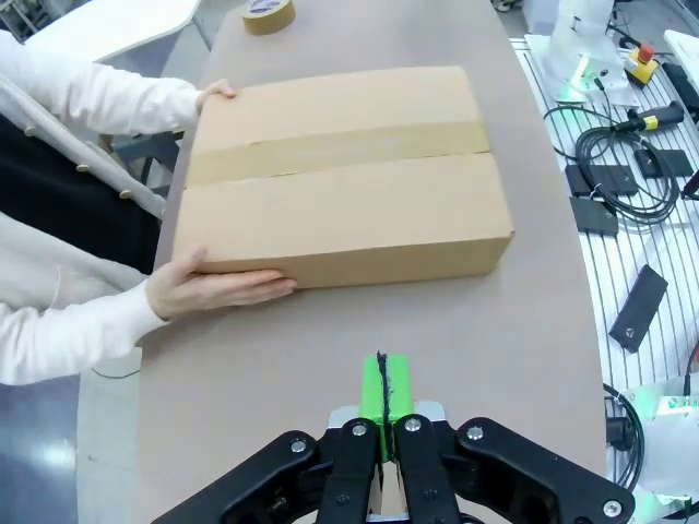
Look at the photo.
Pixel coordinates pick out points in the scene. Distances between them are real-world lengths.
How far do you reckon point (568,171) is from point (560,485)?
Roughly 71.4 cm in a straight line.

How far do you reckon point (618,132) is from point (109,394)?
Roughly 192.4 cm in a straight line.

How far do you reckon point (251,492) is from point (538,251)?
Roughly 46.7 cm in a straight line.

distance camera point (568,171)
Maybe 64.5 cm.

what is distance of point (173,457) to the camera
I'd say 43.7 cm.

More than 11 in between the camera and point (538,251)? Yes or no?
Yes

